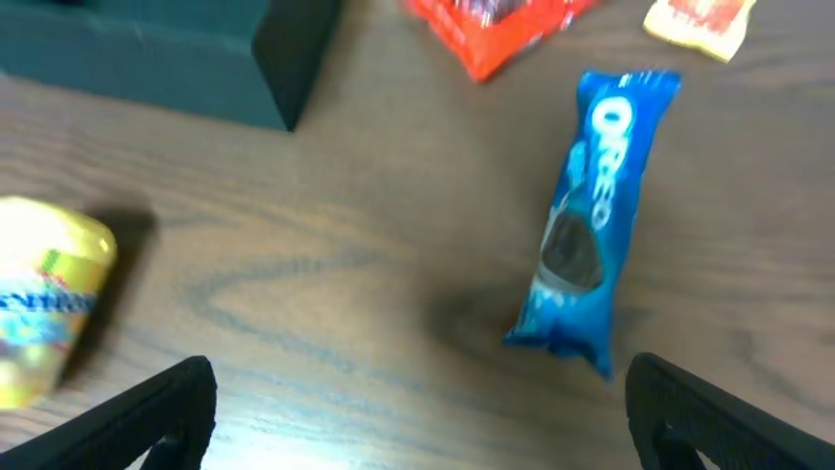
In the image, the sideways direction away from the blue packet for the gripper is left.
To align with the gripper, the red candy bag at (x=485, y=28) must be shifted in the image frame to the left.
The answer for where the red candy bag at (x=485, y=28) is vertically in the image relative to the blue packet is up.
